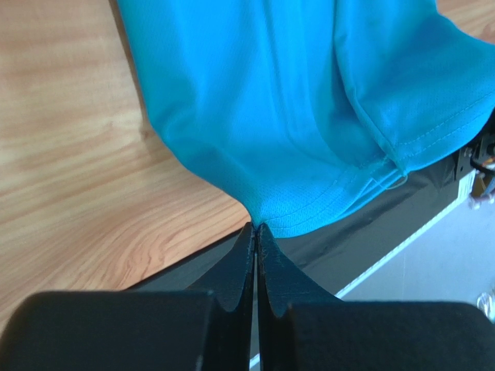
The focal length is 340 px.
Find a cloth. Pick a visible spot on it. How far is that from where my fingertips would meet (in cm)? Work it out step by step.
Where the fingertips would meet: at (256, 231), depth ~ 14.9 cm
Cloth: at (313, 96), depth ~ 21.8 cm
Ahead = object depth - fingertip depth = 21.8 - 14.9 = 6.9 cm
Right of the fingertips ~ 3.7 cm
Down from the fingertips ~ -7.9 cm
Distance = sqrt(ahead**2 + right**2 + down**2) = sqrt(6.9**2 + 3.7**2 + (-7.9)**2) = 11.1 cm
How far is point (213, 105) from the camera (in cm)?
17.7
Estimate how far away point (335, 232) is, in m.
0.288
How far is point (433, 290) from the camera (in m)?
0.475
